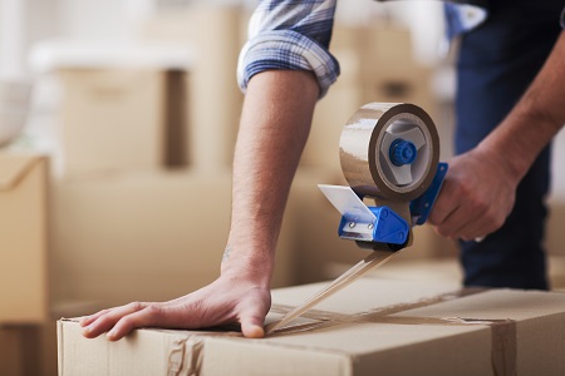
Compute the depth of the tape dispenser in camera coordinates.
A. 2.56 m B. 1.40 m C. 4.66 m
B
Judge whether the brown adhesive tape at <374, 144> lies more than 0.57 m away from the camera.
A. No B. Yes
B
What is the depth value of point <471, 213>?
A. 1.51 m B. 0.85 m
A
